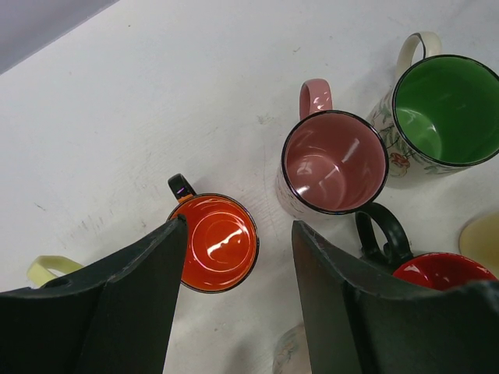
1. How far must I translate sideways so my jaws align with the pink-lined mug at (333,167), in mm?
100 millimeters right
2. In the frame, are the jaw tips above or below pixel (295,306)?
above
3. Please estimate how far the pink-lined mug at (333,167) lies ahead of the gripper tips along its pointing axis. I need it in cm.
16.2 centimeters
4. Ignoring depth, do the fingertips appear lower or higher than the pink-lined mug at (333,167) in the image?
lower
